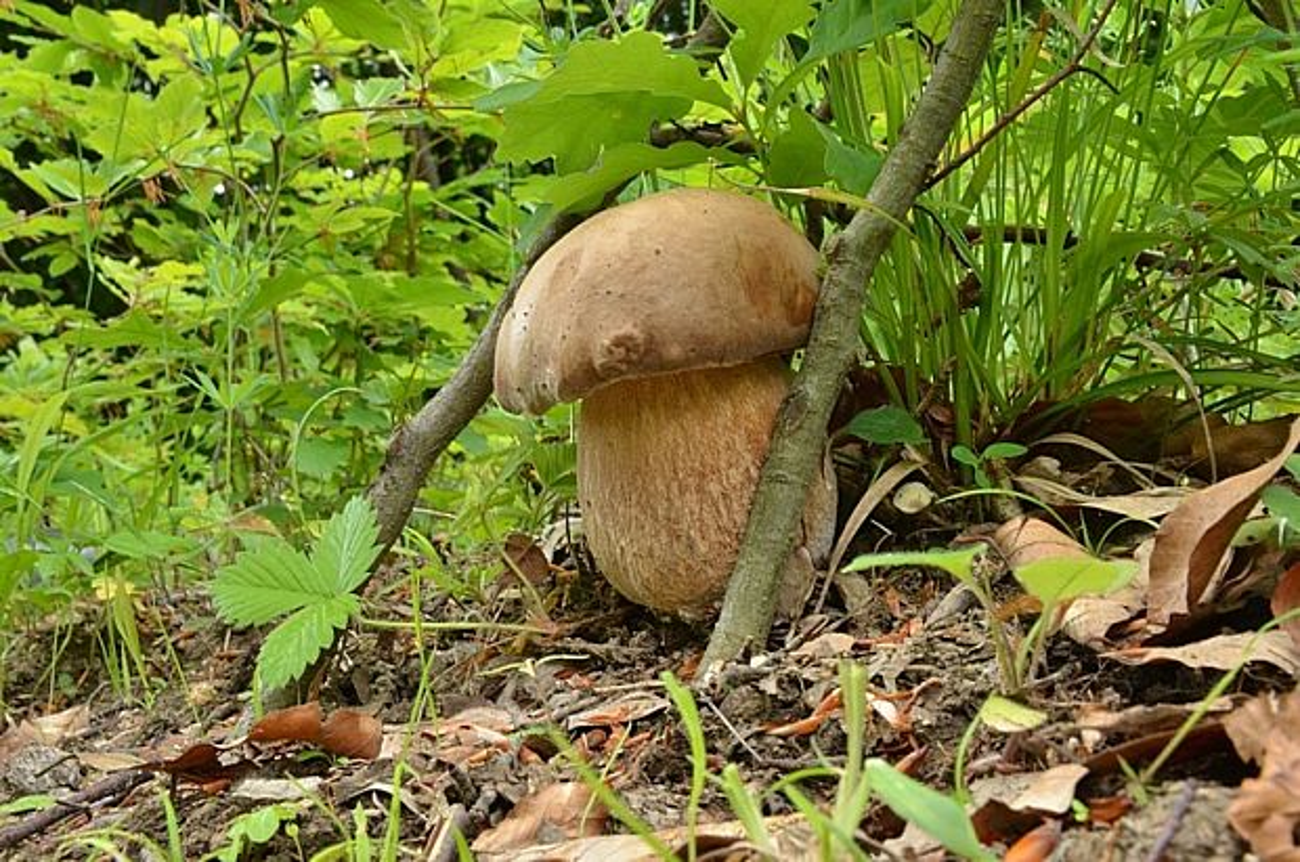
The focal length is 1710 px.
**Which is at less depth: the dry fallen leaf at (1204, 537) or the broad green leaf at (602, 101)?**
dry fallen leaf

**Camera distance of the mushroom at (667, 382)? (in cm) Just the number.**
61.2

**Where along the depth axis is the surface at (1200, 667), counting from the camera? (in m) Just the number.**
0.465

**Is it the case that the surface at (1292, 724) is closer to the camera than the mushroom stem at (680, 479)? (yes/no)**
Yes.

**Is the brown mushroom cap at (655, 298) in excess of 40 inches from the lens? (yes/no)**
No.

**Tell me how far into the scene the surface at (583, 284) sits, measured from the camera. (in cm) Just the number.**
57.1

